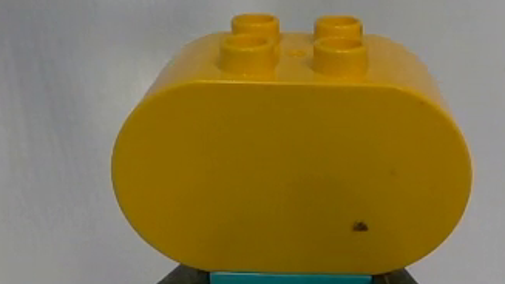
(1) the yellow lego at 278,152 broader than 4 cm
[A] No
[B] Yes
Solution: [B]
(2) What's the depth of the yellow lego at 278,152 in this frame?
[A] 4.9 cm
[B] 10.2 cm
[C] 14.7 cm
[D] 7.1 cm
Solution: [B]
